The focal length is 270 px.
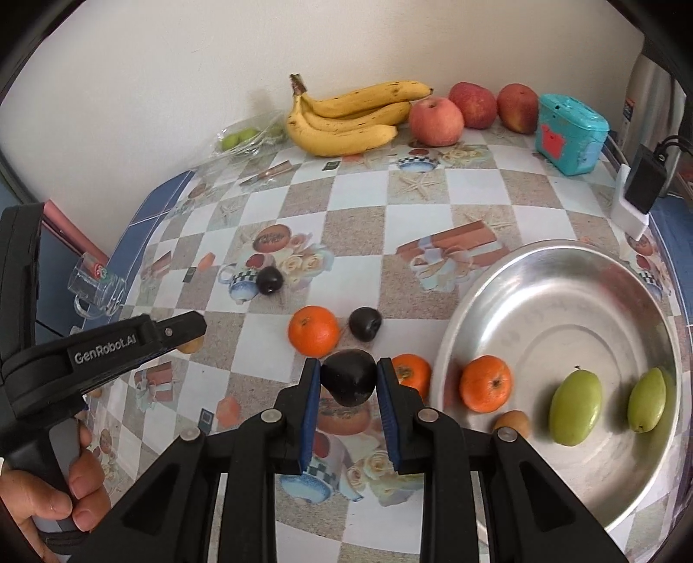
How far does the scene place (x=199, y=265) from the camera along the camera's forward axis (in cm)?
31.8

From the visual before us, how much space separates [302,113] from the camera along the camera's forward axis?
0.330m

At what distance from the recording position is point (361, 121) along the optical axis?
31.3 cm

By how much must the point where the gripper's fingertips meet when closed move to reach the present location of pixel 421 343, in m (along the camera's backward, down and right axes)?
(-0.062, -0.003, 0.056)

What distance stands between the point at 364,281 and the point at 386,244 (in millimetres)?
42

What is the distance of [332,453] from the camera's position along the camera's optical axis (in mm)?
170

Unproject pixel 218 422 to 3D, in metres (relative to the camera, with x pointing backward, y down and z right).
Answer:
(-0.206, 0.115, -0.116)

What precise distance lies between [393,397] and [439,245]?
0.171 m

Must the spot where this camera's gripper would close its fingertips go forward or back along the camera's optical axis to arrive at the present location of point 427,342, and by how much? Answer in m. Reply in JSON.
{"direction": "forward", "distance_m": 0.061}

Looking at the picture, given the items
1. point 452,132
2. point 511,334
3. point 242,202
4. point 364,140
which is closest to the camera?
point 511,334

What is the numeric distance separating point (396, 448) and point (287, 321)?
18.2 centimetres

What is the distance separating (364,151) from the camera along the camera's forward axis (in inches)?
12.81

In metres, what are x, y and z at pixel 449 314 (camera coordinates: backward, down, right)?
(-0.194, 0.013, 0.080)

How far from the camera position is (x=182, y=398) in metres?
0.230

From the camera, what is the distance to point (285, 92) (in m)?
0.365

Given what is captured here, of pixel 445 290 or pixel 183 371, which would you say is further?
pixel 183 371

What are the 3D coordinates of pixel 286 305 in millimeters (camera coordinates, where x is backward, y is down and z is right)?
(-243, 7, -55)

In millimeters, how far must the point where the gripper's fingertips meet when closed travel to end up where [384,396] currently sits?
40

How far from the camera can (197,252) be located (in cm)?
33.2

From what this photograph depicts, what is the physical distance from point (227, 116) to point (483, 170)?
48.8cm

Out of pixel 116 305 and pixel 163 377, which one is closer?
pixel 163 377

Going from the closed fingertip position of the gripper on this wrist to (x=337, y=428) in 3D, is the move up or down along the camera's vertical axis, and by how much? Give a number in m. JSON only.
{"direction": "down", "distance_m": 0.059}

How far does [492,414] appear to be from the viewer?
0.150 metres

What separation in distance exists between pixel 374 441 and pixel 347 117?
41.4 centimetres

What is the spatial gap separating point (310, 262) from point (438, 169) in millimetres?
179

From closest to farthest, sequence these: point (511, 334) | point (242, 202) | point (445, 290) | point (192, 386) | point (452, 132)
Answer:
1. point (511, 334)
2. point (445, 290)
3. point (192, 386)
4. point (452, 132)
5. point (242, 202)

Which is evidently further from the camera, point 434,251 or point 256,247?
point 256,247
